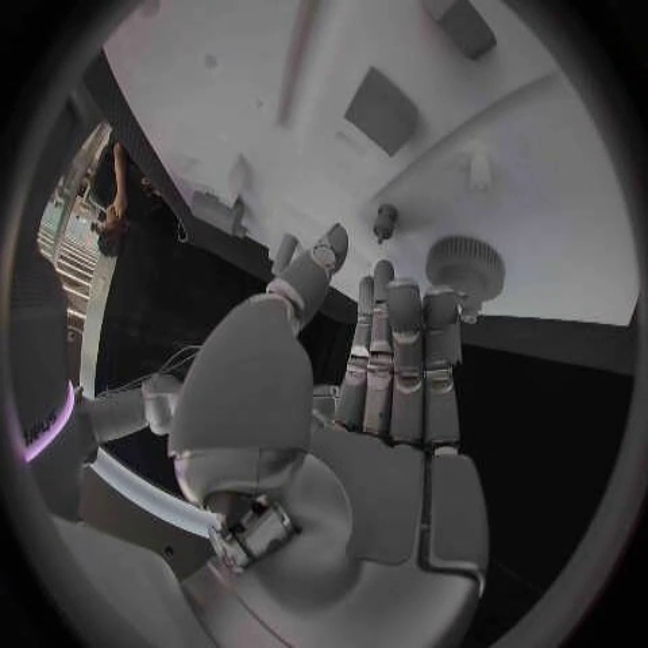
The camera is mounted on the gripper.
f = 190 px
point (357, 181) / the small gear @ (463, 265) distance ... 3.1 inches
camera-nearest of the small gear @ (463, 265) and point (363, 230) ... The small gear @ (463, 265)
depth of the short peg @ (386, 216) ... 4.1 inches
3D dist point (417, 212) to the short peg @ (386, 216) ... 0.8 inches
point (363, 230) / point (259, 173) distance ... 3.6 inches
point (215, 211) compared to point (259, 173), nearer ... Point (259, 173)
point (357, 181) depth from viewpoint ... 3.7 inches
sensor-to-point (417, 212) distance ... 3.8 inches
